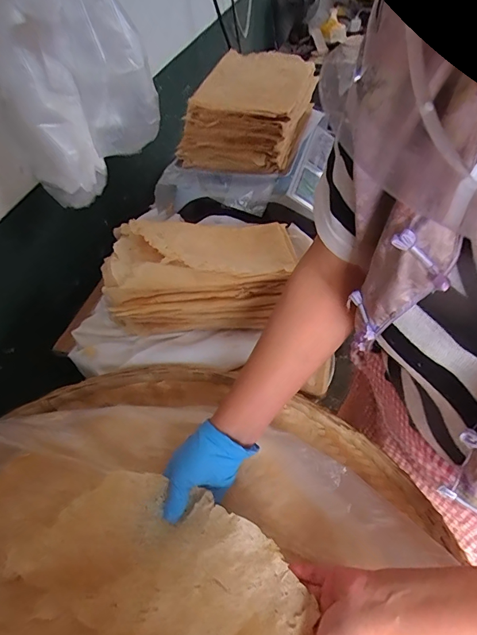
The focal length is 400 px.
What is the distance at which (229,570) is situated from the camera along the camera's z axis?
1.355 ft

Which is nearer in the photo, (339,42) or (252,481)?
(252,481)

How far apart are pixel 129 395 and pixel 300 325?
0.31m

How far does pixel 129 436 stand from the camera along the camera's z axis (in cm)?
53.1

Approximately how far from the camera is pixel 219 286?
0.60m

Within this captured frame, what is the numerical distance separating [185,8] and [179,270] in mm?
939

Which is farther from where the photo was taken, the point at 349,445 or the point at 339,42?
the point at 339,42

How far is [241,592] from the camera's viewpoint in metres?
0.41

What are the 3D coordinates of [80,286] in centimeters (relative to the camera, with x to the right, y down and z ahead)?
(-32.8, -6.4, 83.1)

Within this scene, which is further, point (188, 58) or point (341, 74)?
point (341, 74)

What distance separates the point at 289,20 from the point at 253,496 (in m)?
2.38

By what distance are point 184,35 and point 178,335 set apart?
97.6 centimetres

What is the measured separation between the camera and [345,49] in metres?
2.04

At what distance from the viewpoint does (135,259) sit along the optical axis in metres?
0.64

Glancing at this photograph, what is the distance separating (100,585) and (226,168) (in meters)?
0.68

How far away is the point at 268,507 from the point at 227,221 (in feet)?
1.79

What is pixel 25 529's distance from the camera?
0.48 m

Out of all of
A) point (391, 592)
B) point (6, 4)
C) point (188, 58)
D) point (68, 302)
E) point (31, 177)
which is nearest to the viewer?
point (391, 592)

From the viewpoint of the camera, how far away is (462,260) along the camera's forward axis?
0.811ft

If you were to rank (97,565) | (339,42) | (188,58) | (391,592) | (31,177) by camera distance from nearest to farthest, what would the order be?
(391,592), (97,565), (31,177), (188,58), (339,42)

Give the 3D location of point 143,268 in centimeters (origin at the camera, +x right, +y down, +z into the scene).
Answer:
(-14.3, -7.3, 60.3)

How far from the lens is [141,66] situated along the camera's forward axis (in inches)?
23.62

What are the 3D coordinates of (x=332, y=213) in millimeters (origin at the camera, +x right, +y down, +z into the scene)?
(84, -92, 356)
